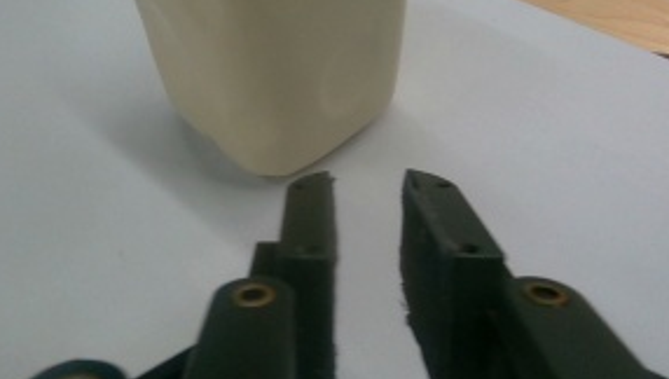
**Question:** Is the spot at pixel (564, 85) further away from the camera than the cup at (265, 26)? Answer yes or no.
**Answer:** yes

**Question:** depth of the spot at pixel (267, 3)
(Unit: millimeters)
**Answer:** It's 138 mm away.

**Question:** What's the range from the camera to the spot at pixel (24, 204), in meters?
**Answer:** About 0.195 m.

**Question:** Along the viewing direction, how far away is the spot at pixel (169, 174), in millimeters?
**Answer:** It's roughly 204 mm from the lens.

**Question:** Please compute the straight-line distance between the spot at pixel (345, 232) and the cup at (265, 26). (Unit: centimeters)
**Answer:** I get 7.9 cm.

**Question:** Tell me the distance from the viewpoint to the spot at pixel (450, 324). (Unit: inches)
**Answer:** It's 3.0 in away.

